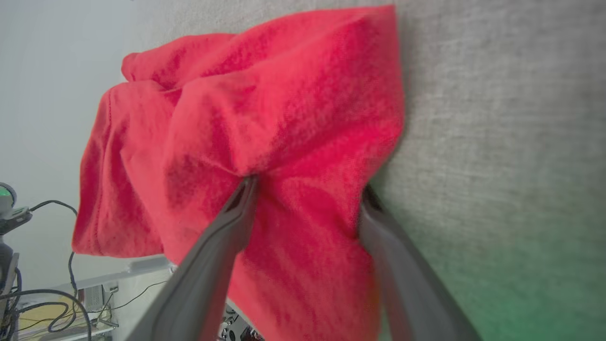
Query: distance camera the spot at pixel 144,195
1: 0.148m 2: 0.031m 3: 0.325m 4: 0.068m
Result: 1: 0.148m
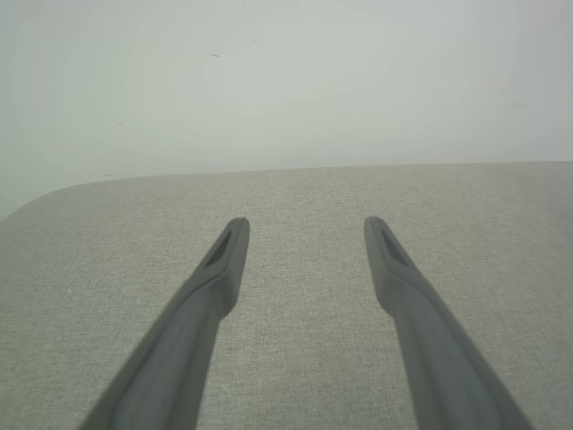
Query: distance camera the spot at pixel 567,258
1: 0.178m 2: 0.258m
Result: 2: 0.258m
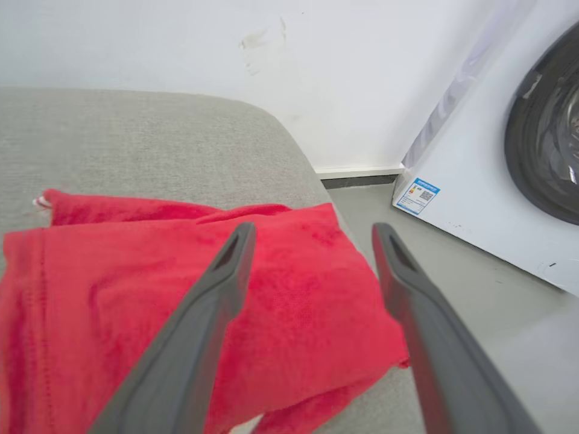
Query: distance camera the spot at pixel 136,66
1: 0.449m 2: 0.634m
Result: 1: 0.449m
